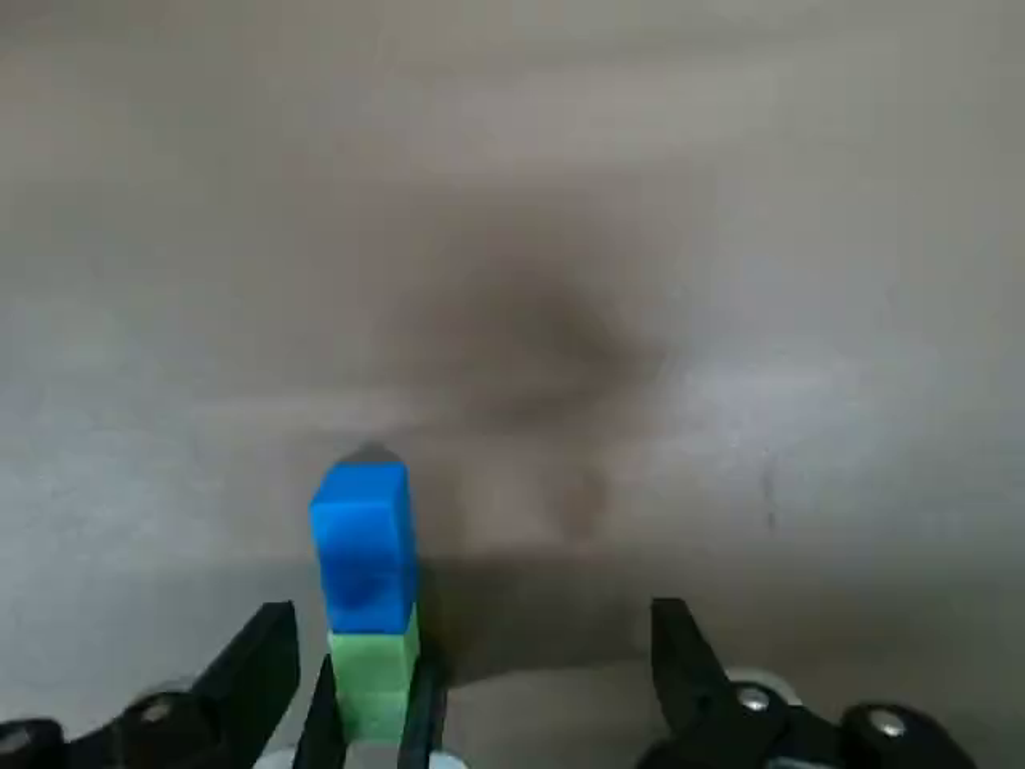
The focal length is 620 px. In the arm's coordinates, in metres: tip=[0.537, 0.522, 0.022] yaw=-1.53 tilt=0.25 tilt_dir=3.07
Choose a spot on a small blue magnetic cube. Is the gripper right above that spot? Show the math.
Small blue magnetic cube: pixel (361, 519)
Going straight down, the gripper lands at: (484, 570)
Error right in the image ≈ -0.025 m
Error up in the image ≈ 0.032 m
Image right, in the arm's axes = (cos(yaw), sin(yaw)) = (cos(-1.53), sin(-1.53)) = (0.041, -0.999)
Image up, in the arm's axes = (-sin(yaw), cos(yaw)) = (0.999, 0.041)
Move = error right × image right + error up × image up = -0.025 × (0.041, -0.999) + 0.032 × (0.999, 0.041) = (0.031, 0.026) m
New position = tip + move = (0.537, 0.522) + (0.031, 0.026) = (0.568, 0.548) m
Length of the move = √(0.031² + 0.026²) = 0.040 m
Lined up (within 0.02 m)? 0.040 ≥ 0.02, so no
